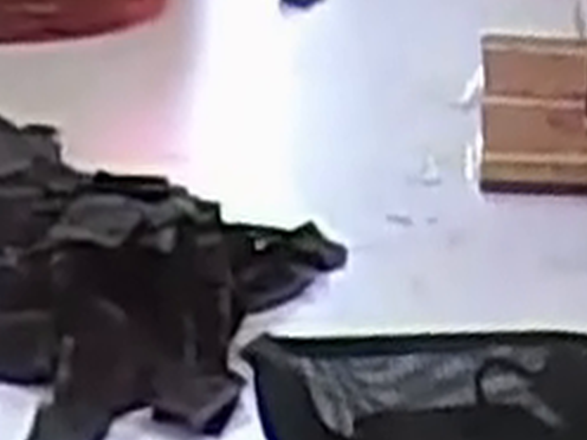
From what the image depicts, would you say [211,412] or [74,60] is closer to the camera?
[211,412]

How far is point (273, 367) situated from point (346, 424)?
0.06 meters

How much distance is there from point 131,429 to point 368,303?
25.0 centimetres

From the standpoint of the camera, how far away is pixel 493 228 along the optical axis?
1356 millimetres

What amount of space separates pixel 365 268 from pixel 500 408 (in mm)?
295

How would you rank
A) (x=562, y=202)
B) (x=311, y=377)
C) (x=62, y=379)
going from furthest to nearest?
(x=562, y=202)
(x=62, y=379)
(x=311, y=377)

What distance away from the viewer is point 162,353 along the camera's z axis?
1.18 m

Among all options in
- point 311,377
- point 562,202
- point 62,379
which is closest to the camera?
point 311,377

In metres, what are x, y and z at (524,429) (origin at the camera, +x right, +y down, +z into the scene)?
(0.134, 0.122, 1.029)

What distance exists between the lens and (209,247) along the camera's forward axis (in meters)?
1.21

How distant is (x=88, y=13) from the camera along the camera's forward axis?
1688 millimetres

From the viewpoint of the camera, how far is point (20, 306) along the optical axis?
1212 mm

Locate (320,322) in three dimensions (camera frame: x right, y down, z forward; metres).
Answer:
(0.019, 0.073, 1.267)

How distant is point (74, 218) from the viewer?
1.22 m

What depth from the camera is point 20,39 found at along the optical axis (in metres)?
1.66

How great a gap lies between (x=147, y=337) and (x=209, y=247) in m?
0.08

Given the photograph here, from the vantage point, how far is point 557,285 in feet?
4.28

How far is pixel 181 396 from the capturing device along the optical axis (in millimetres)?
1114

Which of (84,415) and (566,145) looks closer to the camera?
(84,415)

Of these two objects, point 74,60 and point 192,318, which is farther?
point 74,60

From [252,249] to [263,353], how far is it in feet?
0.69

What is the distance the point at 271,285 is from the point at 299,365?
0.20 m

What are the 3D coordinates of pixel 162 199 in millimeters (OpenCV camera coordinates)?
(-88, -14, 1216)
